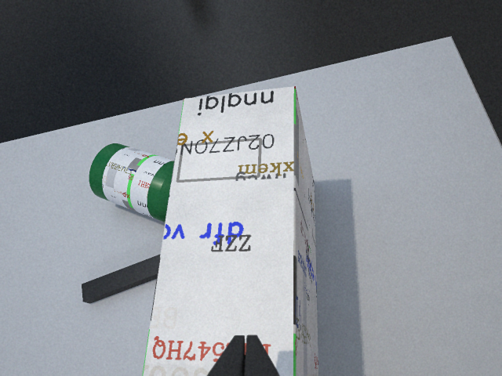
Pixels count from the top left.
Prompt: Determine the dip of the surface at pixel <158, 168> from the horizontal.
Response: About 19 deg

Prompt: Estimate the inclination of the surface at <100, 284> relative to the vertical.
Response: About 90 deg

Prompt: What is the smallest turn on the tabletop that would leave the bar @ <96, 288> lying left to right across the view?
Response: About 17 deg

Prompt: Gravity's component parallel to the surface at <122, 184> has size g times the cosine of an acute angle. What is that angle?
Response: About 59 deg

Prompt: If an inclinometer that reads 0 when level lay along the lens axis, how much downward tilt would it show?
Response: About 61 deg

